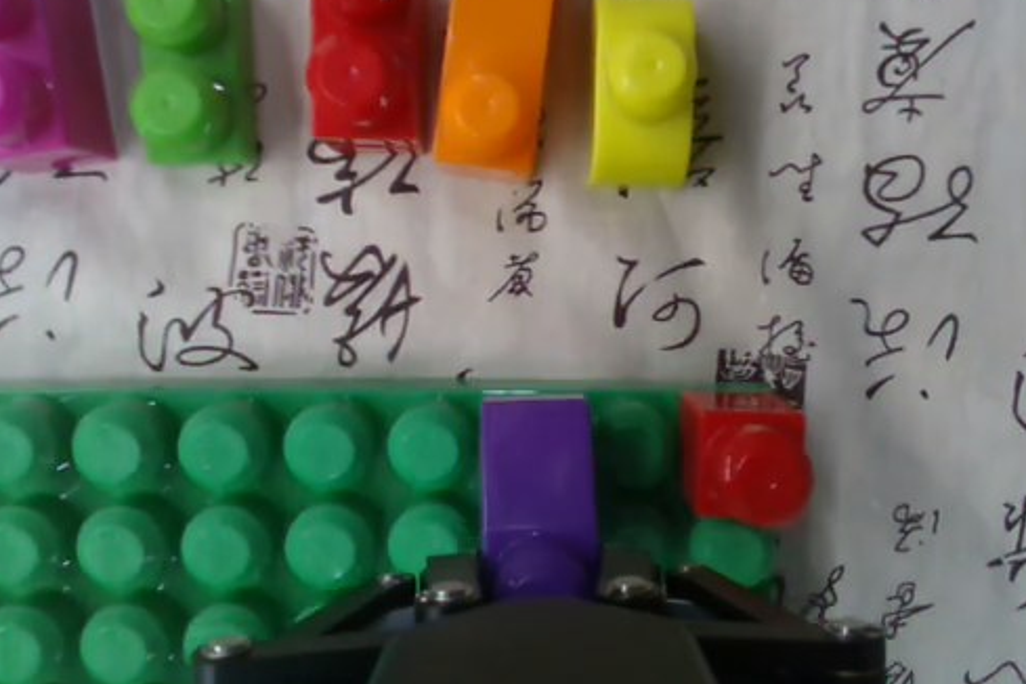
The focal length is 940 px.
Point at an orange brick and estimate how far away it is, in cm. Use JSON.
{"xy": [500, 17], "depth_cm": 28.8}
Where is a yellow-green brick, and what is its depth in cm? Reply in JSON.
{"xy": [645, 19], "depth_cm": 29.0}
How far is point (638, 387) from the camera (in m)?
0.313
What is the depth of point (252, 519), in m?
0.291
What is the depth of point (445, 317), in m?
0.324
